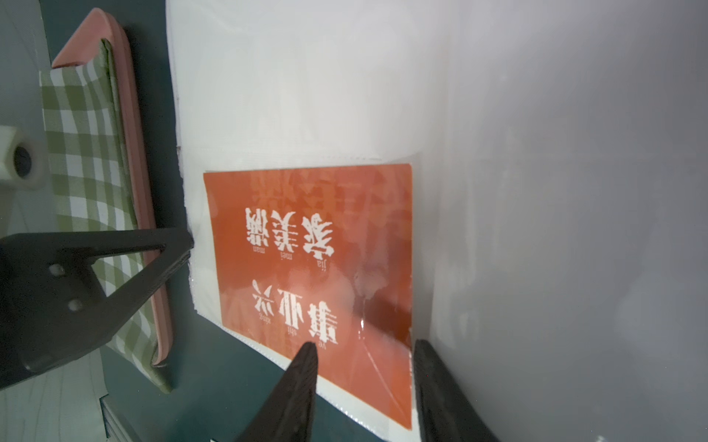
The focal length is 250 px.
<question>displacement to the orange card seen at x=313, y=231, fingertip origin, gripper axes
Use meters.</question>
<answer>left 0.022 m; up 0.028 m; forward 0.044 m</answer>
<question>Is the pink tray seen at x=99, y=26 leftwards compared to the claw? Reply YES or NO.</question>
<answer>YES</answer>
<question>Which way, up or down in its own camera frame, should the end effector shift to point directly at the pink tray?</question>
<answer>up</answer>
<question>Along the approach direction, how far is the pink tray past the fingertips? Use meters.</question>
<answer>approximately 0.195 m</answer>
